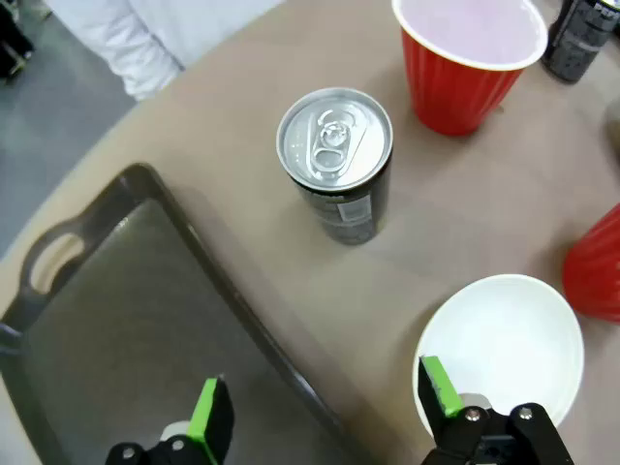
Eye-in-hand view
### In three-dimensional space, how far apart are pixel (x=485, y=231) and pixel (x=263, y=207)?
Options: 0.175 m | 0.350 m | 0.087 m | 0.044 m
0.175 m

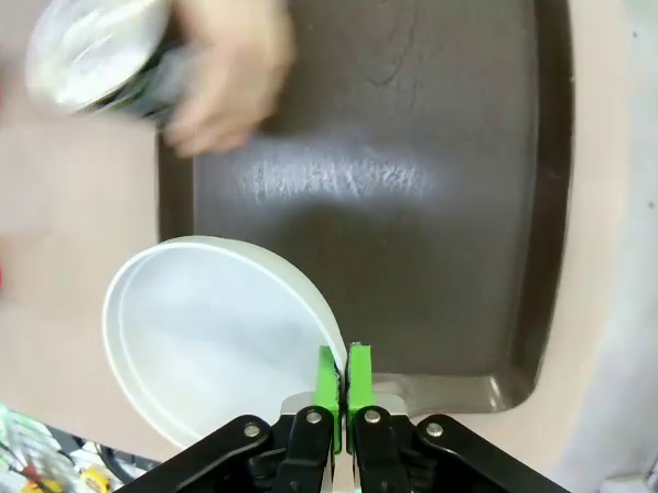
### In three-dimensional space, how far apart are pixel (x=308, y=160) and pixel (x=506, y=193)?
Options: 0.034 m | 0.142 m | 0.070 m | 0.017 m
0.142 m

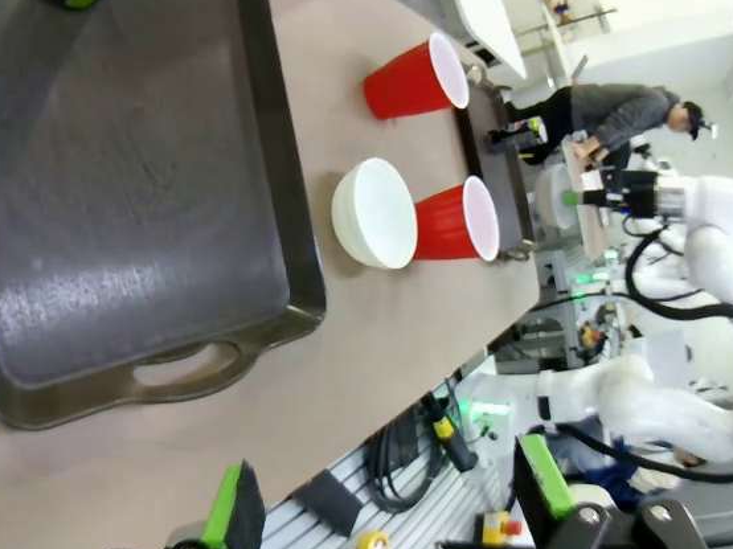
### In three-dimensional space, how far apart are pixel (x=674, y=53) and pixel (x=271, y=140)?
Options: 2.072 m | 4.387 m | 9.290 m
4.387 m

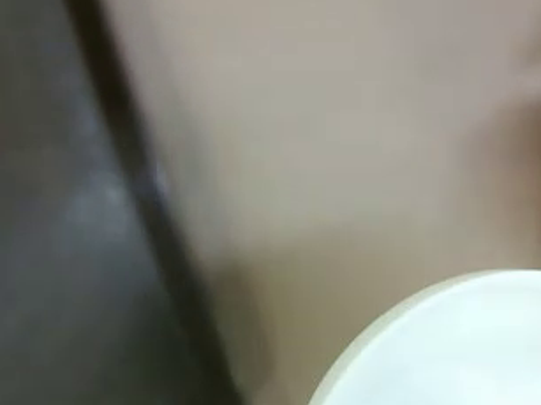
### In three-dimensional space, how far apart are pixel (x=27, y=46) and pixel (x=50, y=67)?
0.015 m

